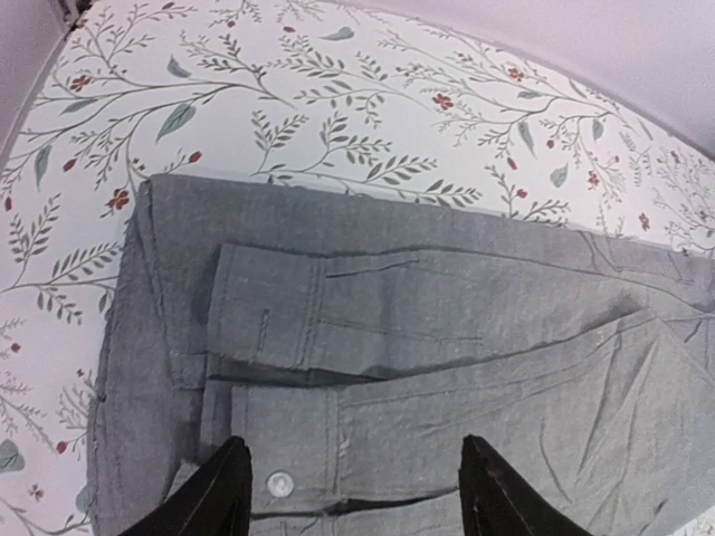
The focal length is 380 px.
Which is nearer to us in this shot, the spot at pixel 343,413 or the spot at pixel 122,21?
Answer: the spot at pixel 343,413
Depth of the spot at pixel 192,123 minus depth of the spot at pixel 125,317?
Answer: 43 mm
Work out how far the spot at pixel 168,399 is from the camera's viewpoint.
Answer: 160 mm
